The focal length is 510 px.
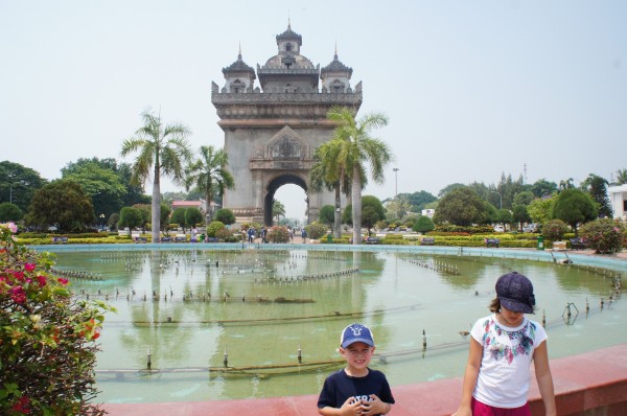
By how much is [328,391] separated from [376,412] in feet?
0.96

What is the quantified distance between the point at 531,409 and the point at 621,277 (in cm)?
1525

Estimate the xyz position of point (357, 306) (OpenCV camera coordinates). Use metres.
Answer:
(0.96, 2.13, 11.09)

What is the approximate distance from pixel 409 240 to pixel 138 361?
1196 inches

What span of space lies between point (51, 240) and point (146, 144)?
8856 mm

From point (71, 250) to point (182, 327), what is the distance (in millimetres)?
25187

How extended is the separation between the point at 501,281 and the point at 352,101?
166 ft

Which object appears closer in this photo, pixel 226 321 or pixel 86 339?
pixel 86 339

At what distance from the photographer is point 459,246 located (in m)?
32.2

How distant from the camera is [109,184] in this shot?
2606 inches

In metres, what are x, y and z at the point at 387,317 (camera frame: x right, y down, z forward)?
(1.43, 2.12, 9.97)

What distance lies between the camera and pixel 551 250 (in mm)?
27531

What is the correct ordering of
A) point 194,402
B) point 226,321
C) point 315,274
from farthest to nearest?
point 315,274
point 226,321
point 194,402

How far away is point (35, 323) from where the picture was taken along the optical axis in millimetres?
2605

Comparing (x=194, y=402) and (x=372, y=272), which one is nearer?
(x=194, y=402)

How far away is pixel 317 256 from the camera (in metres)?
26.3

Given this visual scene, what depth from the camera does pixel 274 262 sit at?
73.2ft

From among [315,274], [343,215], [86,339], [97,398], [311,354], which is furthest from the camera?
[343,215]

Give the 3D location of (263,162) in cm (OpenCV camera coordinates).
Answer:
(-494, -452, 5116)

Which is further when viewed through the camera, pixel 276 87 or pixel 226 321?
pixel 276 87

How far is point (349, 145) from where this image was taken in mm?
32781

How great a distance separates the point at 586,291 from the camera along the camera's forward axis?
519 inches

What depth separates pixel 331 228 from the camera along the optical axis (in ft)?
167
